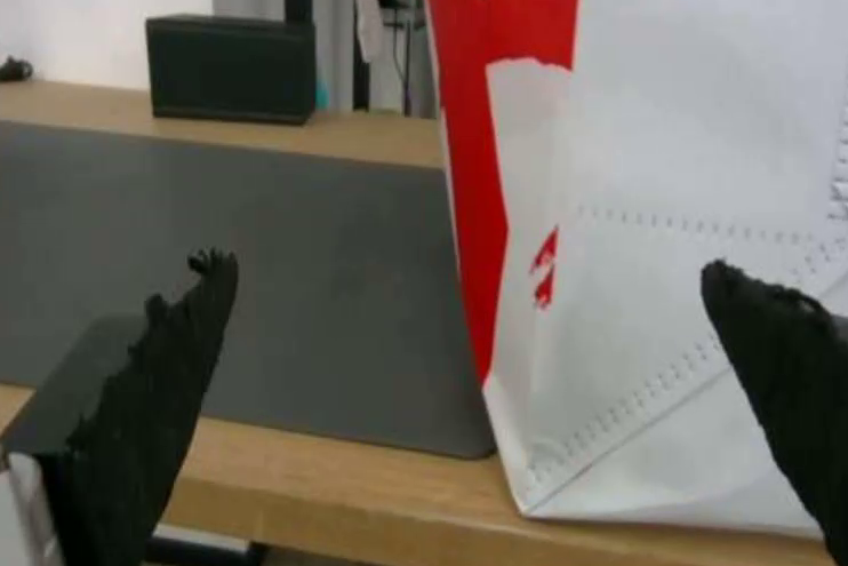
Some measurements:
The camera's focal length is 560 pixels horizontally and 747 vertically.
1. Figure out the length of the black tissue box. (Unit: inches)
8.4 inches
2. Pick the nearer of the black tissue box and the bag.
The bag
